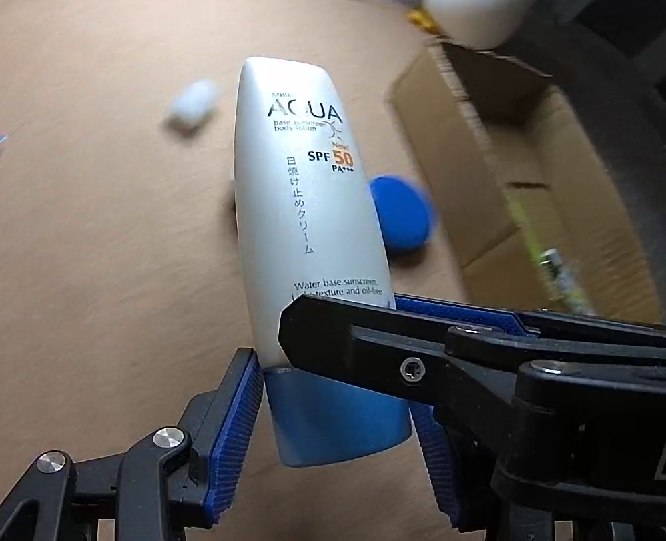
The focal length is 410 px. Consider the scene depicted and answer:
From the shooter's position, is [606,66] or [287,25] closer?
[287,25]

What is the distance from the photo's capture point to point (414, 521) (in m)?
0.18

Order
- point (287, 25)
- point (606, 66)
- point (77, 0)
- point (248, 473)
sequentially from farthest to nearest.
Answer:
point (606, 66) → point (287, 25) → point (77, 0) → point (248, 473)

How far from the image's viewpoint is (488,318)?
0.392ft

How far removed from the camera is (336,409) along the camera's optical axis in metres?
0.10

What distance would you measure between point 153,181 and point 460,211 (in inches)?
7.25

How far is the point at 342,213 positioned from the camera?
0.12 meters

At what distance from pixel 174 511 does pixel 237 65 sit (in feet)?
0.89

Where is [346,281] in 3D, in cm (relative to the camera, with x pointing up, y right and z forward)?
(-0.3, 0.4, 11.4)

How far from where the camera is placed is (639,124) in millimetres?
732

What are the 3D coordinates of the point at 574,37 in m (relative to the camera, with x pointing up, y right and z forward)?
(0.584, 0.617, 0.785)

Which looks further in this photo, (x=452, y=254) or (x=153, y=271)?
(x=452, y=254)

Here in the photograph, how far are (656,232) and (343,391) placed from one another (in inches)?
25.45

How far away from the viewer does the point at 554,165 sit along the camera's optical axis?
1.124ft

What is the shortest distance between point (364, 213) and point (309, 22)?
0.27 m

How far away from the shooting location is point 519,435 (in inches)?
1.79

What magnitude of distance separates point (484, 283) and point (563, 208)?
0.17m

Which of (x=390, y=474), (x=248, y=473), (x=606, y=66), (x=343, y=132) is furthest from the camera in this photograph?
(x=606, y=66)

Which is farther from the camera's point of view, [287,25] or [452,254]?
[287,25]

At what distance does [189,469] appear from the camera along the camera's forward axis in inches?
2.80

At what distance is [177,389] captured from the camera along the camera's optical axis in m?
0.17

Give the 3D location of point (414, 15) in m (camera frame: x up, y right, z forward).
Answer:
(0.277, 0.089, 0.381)

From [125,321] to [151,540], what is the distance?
13.8cm
